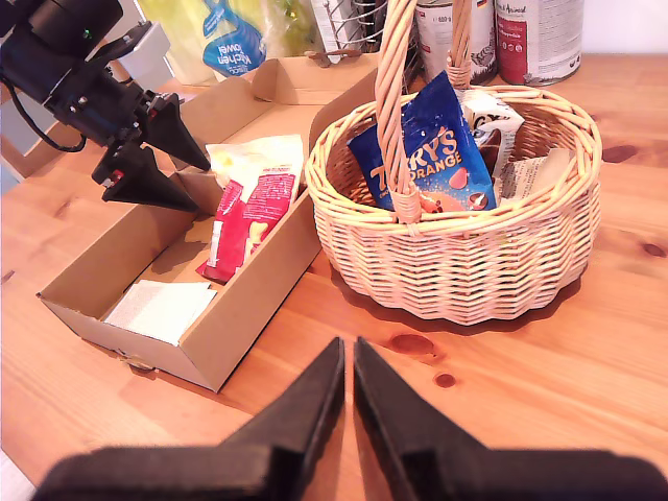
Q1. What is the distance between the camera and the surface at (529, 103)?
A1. 36.6cm

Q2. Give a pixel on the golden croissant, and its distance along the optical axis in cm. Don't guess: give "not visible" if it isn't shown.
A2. not visible

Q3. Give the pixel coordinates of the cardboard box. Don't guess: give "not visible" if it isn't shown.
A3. (224, 334)

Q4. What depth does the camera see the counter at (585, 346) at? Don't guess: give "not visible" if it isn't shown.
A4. 33.5cm

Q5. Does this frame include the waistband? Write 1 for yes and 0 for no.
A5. 0

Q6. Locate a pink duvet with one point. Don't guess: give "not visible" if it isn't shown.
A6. not visible

